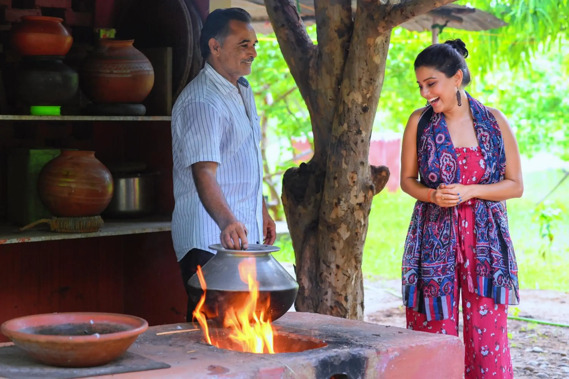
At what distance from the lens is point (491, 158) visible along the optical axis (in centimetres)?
331

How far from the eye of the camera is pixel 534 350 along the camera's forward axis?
5492mm

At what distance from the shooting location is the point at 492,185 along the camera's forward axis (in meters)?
3.28

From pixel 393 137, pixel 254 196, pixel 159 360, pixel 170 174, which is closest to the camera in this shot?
pixel 159 360

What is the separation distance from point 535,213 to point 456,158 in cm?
805

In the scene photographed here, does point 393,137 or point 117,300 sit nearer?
point 117,300

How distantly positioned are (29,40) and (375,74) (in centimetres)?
166

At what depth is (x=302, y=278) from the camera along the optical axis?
3.81 metres

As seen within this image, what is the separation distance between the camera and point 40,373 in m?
2.03

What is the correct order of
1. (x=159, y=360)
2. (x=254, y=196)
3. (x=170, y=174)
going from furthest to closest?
1. (x=170, y=174)
2. (x=254, y=196)
3. (x=159, y=360)

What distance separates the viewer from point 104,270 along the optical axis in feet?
13.9

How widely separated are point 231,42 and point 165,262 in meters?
1.55

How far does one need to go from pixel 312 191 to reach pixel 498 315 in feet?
3.63

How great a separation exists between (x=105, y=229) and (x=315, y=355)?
5.35 ft

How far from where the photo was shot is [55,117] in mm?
3416

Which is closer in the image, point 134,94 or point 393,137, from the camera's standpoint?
point 134,94

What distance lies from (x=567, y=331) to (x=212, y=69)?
14.2 ft

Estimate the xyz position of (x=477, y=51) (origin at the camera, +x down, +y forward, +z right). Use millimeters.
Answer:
(-1452, 7641, 2025)

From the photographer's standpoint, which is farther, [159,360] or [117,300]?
[117,300]

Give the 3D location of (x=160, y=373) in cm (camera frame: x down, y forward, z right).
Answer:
(53, 209, -36)

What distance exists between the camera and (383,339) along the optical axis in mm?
2572

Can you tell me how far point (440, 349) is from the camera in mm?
2598

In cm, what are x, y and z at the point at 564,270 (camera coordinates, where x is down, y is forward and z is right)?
(99, 892, 343)
